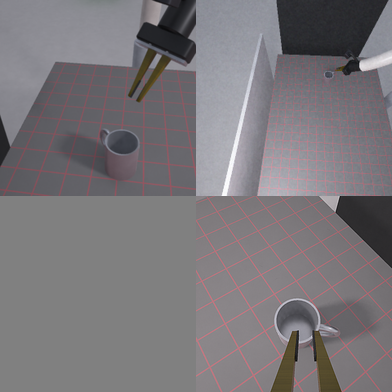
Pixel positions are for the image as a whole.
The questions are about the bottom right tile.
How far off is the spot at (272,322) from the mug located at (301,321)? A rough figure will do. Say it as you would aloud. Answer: Fifty-four millimetres.
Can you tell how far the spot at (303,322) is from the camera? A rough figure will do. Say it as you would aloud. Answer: Three hundred twenty millimetres.
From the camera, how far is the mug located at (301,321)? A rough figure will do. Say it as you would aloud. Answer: Three hundred twenty-one millimetres.
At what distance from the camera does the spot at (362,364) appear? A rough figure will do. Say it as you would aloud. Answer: Two hundred ninety-six millimetres.
